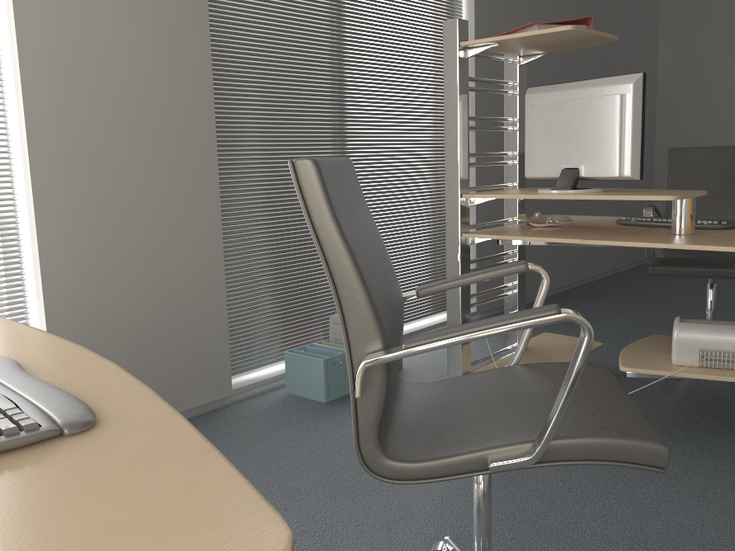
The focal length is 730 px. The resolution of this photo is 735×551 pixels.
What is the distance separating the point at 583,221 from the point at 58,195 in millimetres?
2187

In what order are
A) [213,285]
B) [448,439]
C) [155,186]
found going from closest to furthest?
1. [448,439]
2. [155,186]
3. [213,285]

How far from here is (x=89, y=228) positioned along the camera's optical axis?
2.66m

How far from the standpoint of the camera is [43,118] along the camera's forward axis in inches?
98.3

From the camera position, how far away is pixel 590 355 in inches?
149

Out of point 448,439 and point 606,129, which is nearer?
point 448,439

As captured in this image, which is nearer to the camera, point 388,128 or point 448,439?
point 448,439

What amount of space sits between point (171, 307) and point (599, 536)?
5.94ft

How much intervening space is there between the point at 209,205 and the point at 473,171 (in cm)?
206

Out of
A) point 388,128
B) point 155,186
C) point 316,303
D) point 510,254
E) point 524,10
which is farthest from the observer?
point 524,10

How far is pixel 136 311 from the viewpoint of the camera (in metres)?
2.83

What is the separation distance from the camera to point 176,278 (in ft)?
9.71

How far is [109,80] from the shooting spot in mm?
2671

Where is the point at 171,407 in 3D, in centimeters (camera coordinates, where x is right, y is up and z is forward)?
(-25, -17, 94)

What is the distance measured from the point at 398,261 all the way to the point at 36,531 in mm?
3592

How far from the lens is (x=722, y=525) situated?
2.05 metres

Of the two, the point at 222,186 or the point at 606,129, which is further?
the point at 222,186

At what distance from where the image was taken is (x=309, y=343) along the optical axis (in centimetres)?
367

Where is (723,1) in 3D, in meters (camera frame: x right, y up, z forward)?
(3.06, 2.36, 6.34)

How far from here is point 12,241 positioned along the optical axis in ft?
8.23

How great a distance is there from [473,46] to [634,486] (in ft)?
5.58

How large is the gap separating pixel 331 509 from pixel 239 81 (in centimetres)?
191

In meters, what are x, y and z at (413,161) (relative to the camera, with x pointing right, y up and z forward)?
(0.26, 0.66, 4.21)
